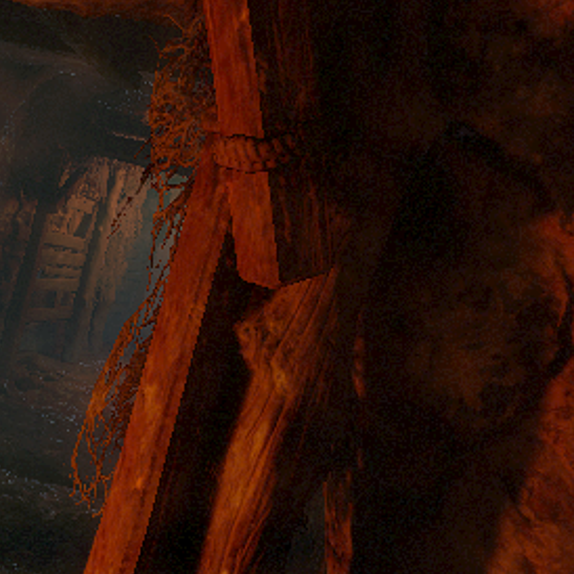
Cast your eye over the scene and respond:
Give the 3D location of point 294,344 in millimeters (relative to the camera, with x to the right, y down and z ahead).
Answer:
(5, 138, 1661)

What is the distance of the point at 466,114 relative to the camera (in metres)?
1.88

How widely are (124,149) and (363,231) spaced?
8248mm

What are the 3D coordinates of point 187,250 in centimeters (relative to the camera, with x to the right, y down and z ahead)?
(-26, -9, 168)

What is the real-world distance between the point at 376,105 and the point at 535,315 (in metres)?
0.78

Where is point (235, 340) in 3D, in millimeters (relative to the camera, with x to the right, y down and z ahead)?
(-140, 134, 1701)

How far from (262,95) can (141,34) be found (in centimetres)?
448

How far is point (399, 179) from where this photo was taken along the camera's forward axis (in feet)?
5.60

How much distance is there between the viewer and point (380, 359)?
2.22 meters

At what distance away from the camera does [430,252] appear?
205 centimetres

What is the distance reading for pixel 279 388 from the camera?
1653 millimetres

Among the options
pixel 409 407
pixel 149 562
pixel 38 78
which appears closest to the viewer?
pixel 149 562

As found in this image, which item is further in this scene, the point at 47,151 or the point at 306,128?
the point at 47,151

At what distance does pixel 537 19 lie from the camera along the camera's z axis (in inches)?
69.9

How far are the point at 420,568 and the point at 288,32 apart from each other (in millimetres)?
1665

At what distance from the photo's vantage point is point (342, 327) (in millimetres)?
1697

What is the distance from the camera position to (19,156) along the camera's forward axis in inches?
372

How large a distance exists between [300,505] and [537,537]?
0.75 meters

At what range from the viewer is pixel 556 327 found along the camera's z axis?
79.8 inches

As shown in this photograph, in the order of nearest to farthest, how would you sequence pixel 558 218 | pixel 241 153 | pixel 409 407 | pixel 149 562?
1. pixel 241 153
2. pixel 149 562
3. pixel 558 218
4. pixel 409 407

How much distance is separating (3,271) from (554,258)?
976cm

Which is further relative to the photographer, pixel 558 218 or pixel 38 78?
pixel 38 78

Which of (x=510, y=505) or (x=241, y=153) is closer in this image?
(x=241, y=153)
